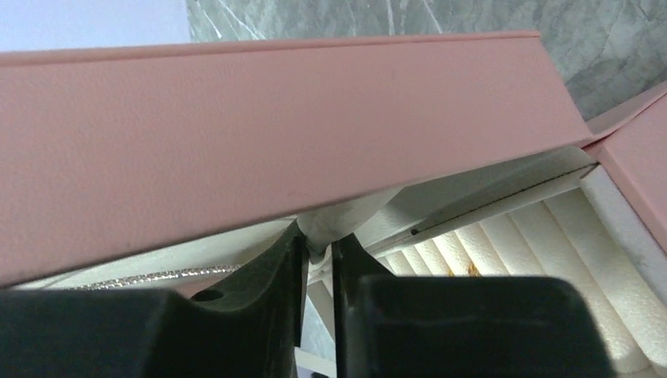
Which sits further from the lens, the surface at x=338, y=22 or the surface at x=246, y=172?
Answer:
The surface at x=338, y=22.
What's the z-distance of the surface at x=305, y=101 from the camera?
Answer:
6.7 cm.
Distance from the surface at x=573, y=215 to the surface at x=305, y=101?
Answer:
7.7 cm.
